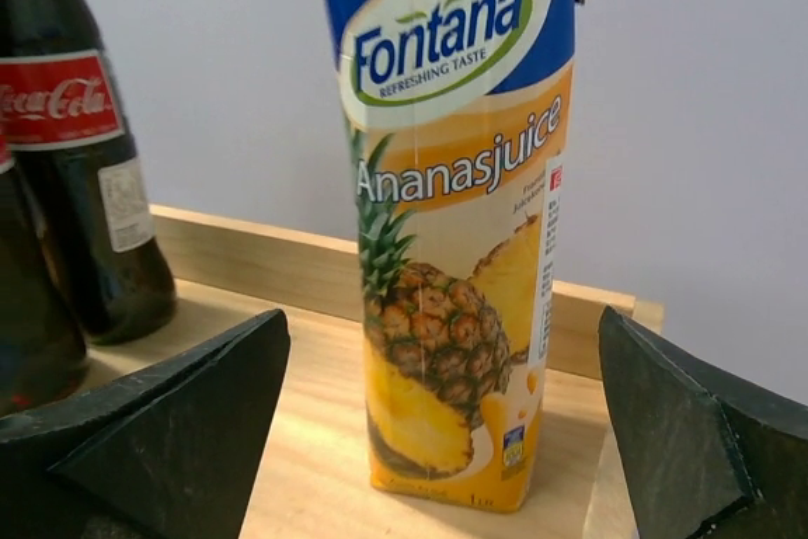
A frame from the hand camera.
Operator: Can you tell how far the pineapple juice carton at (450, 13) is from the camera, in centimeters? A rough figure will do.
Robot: 14
